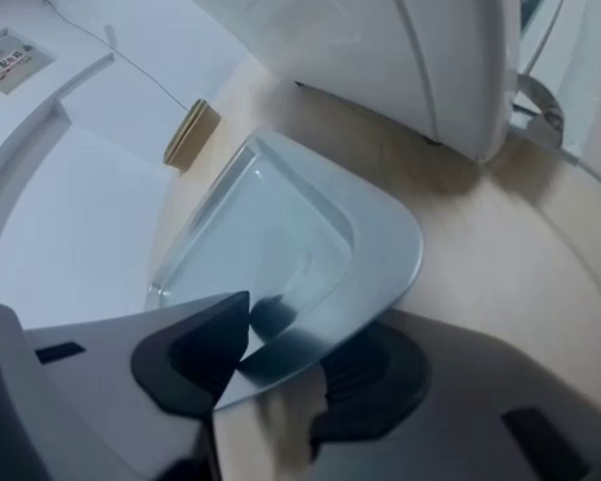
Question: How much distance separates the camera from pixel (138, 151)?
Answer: about 874 mm

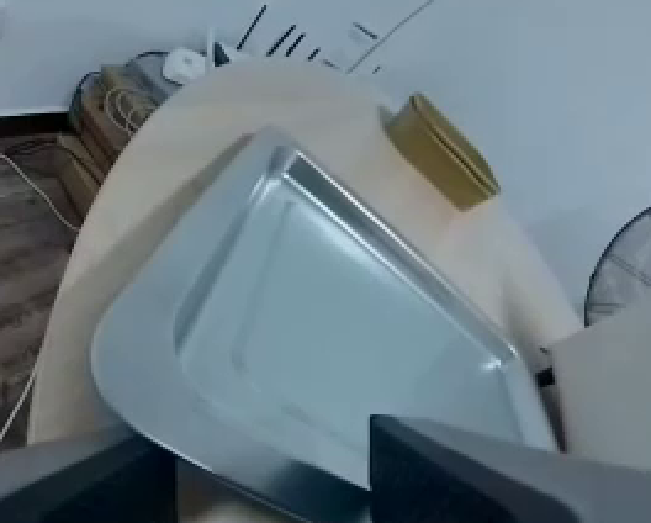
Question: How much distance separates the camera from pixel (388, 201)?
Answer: about 344 mm

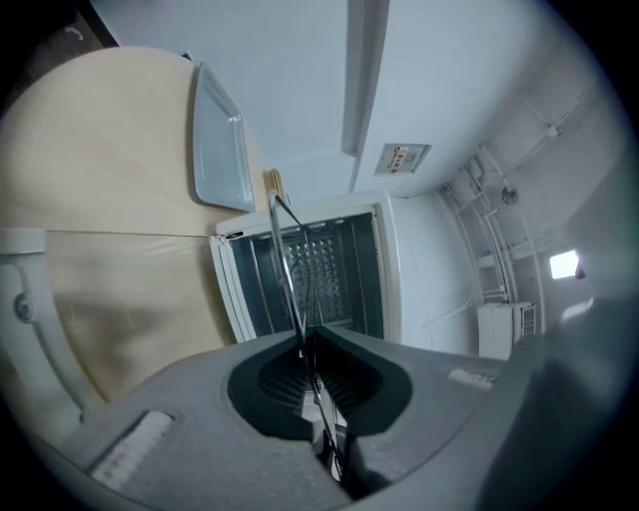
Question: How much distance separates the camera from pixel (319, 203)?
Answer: about 193 mm

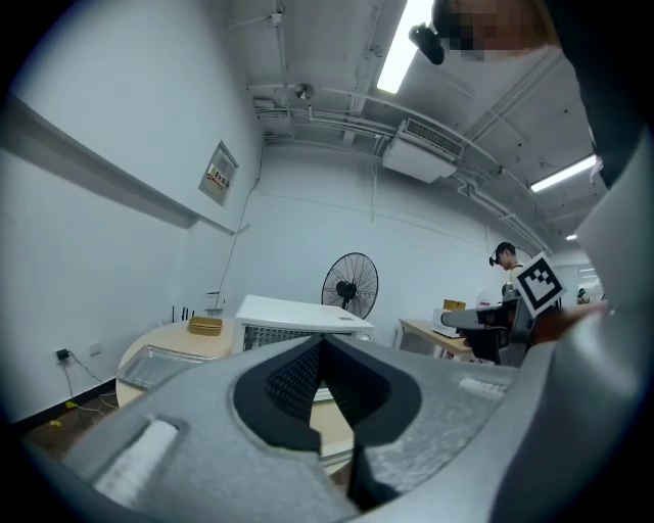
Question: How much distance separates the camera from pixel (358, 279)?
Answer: about 1600 mm

